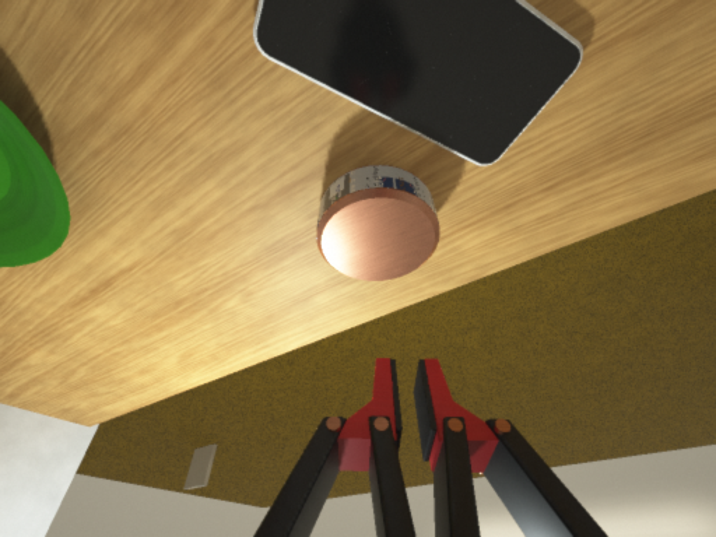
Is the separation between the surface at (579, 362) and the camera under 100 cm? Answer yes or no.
no
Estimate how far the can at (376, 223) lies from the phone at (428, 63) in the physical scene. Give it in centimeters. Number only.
9.1
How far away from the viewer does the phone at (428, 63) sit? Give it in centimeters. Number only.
17.7
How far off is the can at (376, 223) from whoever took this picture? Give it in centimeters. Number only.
22.0
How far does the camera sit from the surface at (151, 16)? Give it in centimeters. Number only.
16.8
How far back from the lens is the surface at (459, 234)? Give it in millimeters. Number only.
274
